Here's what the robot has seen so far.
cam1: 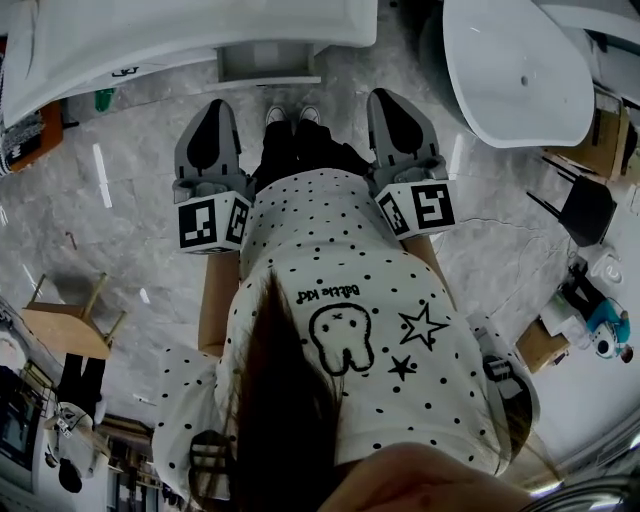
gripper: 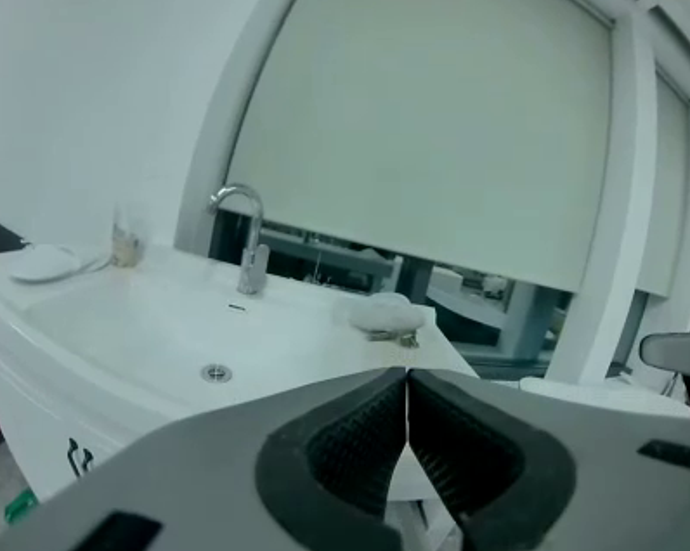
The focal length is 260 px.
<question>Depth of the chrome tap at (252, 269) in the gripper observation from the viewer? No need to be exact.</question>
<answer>614 mm</answer>
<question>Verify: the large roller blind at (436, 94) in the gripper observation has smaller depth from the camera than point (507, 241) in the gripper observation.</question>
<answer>Yes</answer>
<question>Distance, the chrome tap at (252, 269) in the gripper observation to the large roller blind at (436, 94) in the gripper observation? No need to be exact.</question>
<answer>822 mm</answer>
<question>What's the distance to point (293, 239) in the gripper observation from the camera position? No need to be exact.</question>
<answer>1449 mm</answer>
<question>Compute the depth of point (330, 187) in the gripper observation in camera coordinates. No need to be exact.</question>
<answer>833 mm</answer>
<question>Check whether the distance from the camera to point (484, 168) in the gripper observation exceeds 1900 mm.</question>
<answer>No</answer>
